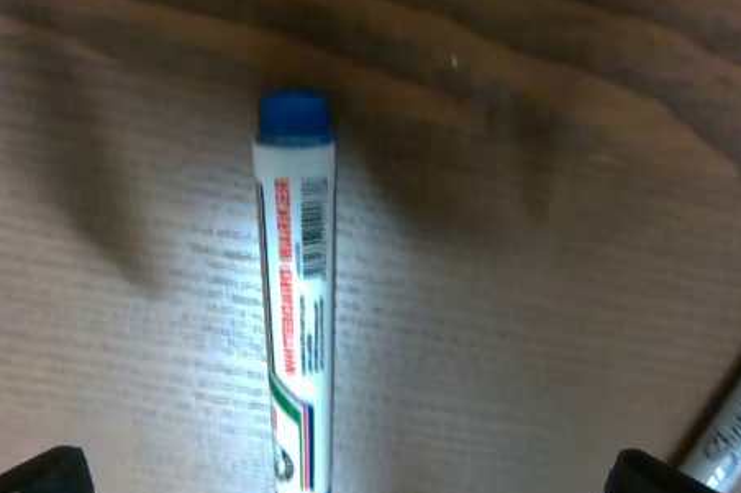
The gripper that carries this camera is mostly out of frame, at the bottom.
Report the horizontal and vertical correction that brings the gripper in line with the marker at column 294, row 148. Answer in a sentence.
To center the marker at column 294, row 148 on the tool axis, the gripper moves 0.8 cm left and 5.2 cm up.
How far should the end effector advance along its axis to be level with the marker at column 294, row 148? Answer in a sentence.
In the gripper's forward direction, the gap from the tips to the marker at column 294, row 148 measures 2.9 cm.
